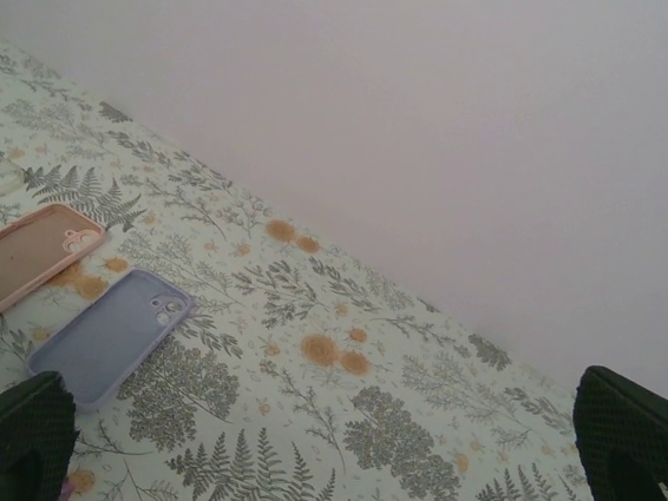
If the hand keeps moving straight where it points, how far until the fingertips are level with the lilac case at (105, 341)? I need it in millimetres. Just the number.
298

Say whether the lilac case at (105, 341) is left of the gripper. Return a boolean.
True

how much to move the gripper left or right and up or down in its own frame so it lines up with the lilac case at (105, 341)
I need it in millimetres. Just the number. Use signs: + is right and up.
(-207, -228)

